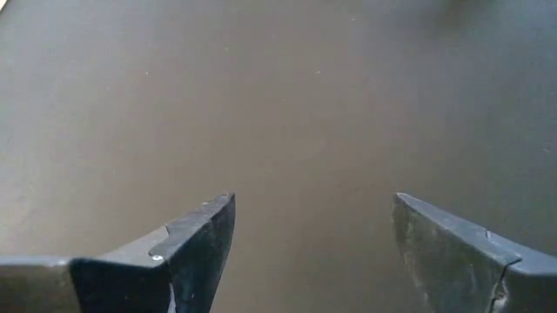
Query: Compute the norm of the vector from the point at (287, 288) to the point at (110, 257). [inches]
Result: around 5 in
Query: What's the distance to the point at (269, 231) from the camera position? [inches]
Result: around 7 in
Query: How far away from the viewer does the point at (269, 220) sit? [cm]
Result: around 18 cm
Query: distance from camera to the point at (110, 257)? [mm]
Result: around 64 mm
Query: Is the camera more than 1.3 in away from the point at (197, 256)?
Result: yes
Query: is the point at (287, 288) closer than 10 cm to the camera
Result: no
